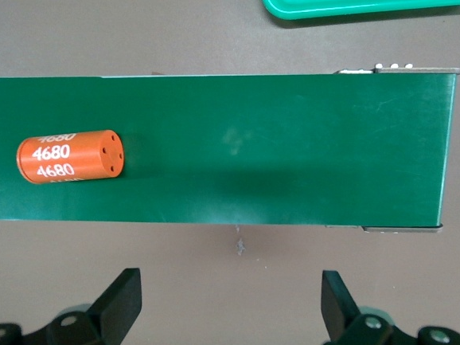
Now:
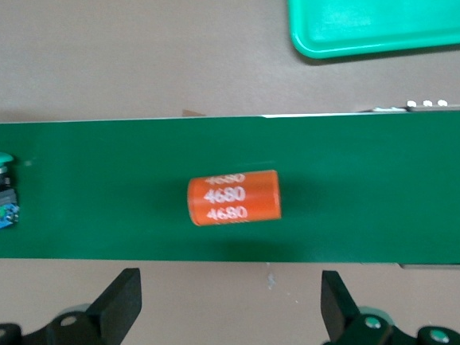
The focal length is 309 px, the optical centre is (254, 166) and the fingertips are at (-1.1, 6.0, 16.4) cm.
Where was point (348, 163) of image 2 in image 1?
[312, 125]
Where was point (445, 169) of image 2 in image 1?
[408, 131]
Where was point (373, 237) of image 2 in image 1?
[337, 200]
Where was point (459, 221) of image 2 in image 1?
[421, 184]
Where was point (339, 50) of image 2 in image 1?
[310, 11]
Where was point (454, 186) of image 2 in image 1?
[417, 148]
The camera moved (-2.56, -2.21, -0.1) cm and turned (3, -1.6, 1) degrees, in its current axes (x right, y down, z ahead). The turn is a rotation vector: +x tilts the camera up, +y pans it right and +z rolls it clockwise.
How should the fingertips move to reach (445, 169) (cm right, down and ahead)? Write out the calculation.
In image 1: (408, 131)
Lens distortion: small
Without the rotation = (408, 131) rotated by (-3, 1.6, -1) degrees = (418, 144)
Parallax in x = 418 − 445 = -27 px
Pixels from centre = 418 − 254 = 164 px
Depth = (focal length × move right − pixels from centre × move ahead) / parallax = (309 × (-2.56) − 164 × (-0.1)) / (-27) = (-791.04 − (-16.4)) / (-27) = -774.64 / (-27) = 28.7 cm
Right of the camera ≈ 17.9 cm
Down from the camera ≈ 0.3 cm
Offset = (right, down, depth) − fingertips = (17.9, 0.3, 28.7) − (-1.1, 6.0, 16.4) = (19.0, -5.7, 12.3) cm
Between the fingers? no
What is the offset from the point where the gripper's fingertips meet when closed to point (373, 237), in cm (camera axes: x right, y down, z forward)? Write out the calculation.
In image 1: (337, 200)
Lens distortion: small
Without the rotation = (337, 200) rotated by (-3, 1.6, -1) degrees = (348, 215)
Parallax in x = 348 − 373 = -25 px
Pixels from centre = 348 − 254 = 94 px
Depth = (focal length × move right − pixels from centre × move ahead) / parallax = (309 × (-2.56) − 94 × (-0.1)) / (-25) = (-791.04 − (-9.4)) / (-25) = -781.64 / (-25) = 31.3 cm
Right of the camera ≈ 12.2 cm
Down from the camera ≈ 7.3 cm
Offset = (right, down, depth) − fingertips = (12.2, 7.3, 31.3) − (-1.1, 6.0, 16.4) = (13.3, 1.3, 14.9) cm
Between the fingers? no
